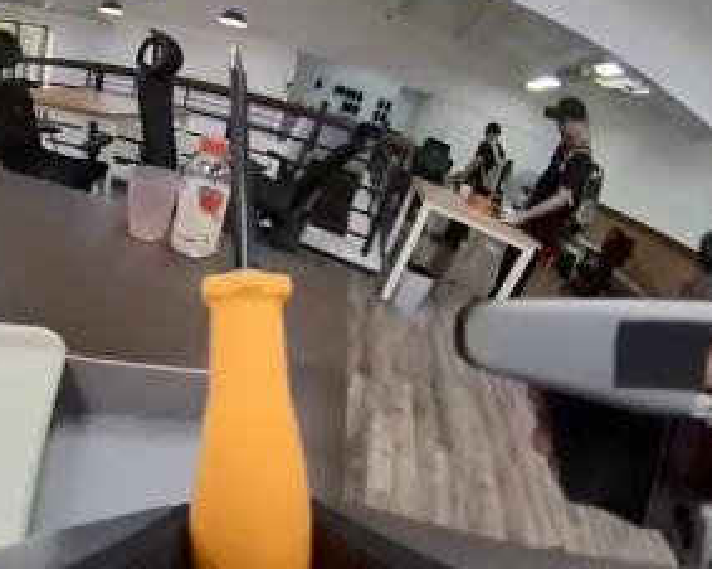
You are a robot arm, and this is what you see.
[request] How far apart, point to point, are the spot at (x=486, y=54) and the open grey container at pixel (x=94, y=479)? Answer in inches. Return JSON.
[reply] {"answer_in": 198.6}
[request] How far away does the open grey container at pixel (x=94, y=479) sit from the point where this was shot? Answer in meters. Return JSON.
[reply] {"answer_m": 0.175}
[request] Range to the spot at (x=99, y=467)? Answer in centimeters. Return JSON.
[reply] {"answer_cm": 18.4}
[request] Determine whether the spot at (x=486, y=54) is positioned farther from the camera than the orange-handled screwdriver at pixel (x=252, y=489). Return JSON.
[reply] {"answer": true}
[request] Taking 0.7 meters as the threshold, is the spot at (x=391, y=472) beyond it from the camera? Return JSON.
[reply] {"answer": true}
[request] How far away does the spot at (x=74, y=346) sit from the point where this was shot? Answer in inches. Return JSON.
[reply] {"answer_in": 10.4}
